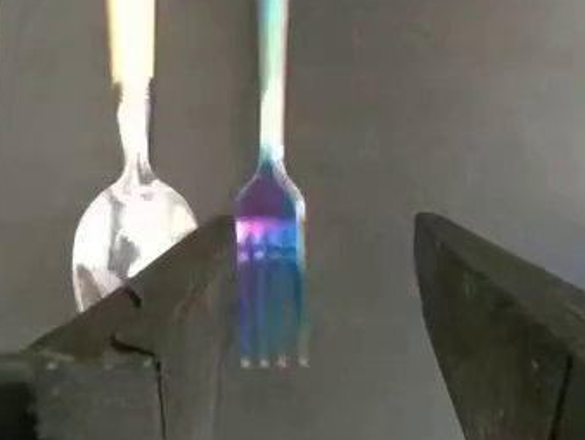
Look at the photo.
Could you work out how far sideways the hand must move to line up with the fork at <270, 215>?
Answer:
Close to 0.5 in left.
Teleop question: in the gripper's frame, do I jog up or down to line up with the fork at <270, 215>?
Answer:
It's down.
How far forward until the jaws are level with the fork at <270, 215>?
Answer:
The fork at <270, 215> is 3.6 in ahead.
